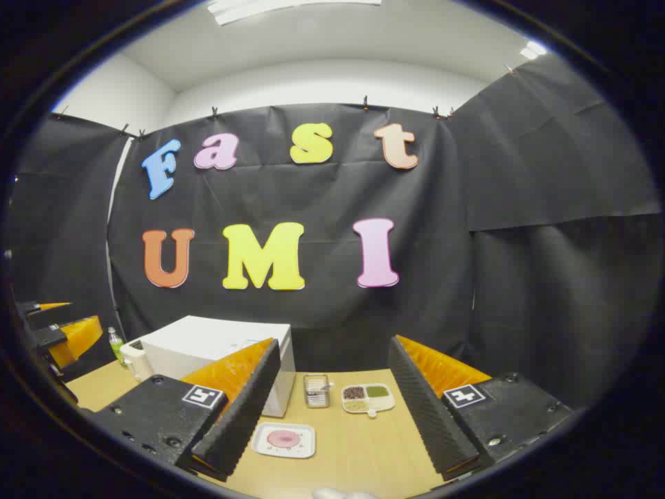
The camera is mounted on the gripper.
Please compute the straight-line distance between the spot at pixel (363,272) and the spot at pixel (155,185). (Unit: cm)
112.6cm
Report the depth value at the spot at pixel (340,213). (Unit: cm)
88.4cm
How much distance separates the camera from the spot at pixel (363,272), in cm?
86.3cm
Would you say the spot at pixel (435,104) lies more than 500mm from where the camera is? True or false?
true
